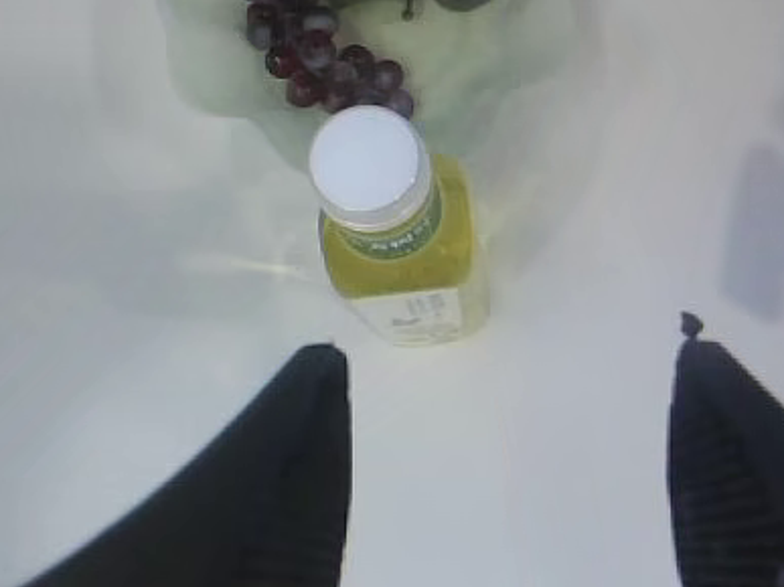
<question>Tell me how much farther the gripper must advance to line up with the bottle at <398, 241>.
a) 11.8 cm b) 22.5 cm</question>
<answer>b) 22.5 cm</answer>
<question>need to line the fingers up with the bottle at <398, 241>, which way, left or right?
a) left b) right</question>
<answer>a) left</answer>
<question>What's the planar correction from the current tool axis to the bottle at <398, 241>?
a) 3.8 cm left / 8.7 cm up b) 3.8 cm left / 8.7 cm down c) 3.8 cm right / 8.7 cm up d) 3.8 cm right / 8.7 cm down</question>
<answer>b) 3.8 cm left / 8.7 cm down</answer>
